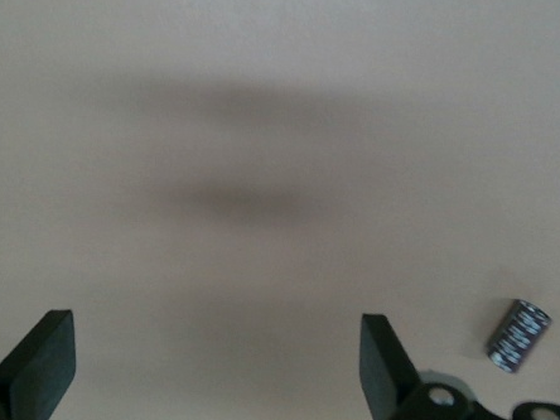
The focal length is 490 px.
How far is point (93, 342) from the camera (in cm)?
47.3
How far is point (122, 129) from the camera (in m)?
0.422
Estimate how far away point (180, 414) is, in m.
0.492
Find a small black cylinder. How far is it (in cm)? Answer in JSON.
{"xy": [524, 323], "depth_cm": 43.9}
